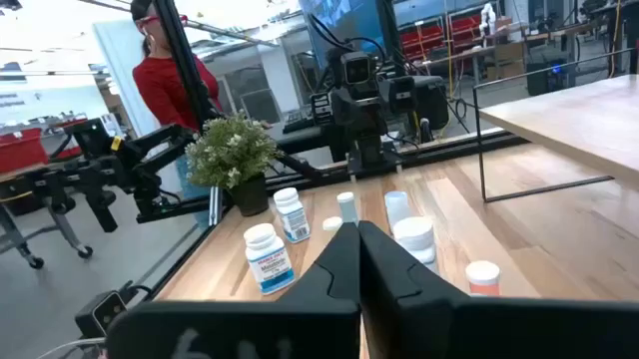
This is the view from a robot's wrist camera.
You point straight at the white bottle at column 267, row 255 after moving 3.2in to the left and 7.0in down.
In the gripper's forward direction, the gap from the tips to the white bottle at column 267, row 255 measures 10.1in.
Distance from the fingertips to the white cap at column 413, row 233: 8.9in.
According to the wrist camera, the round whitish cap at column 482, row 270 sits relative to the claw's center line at 4.5in down.
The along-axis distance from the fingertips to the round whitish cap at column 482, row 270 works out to 5.4in.
